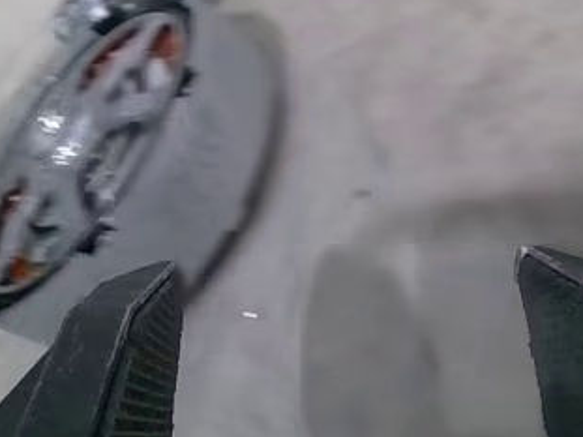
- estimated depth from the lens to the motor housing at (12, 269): 17.9 cm
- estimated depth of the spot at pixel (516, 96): 12.6 cm
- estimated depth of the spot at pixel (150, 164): 14.5 cm
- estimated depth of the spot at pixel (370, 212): 13.9 cm
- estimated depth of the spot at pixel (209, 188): 15.5 cm
